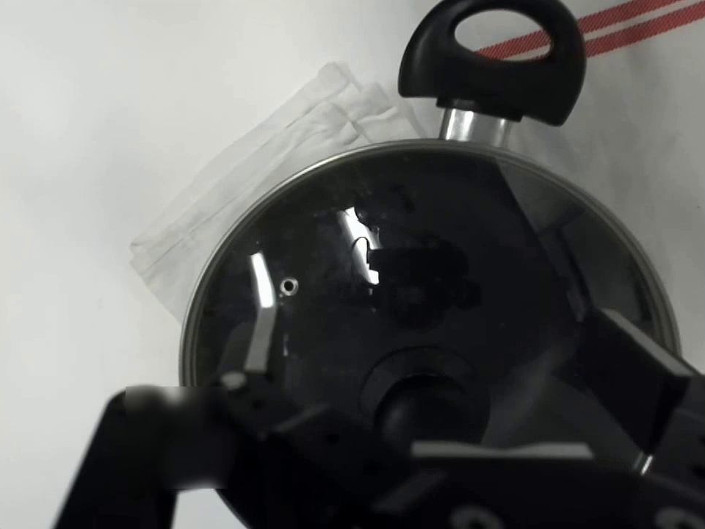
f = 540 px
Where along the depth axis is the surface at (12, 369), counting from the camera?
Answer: 41.9cm
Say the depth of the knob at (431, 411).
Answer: 22.7cm
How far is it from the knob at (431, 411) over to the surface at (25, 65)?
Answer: 36.0cm
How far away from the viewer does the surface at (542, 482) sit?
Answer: 9.3cm
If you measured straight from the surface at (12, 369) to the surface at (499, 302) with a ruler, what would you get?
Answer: 38.1cm
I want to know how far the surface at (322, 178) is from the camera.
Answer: 26.1cm
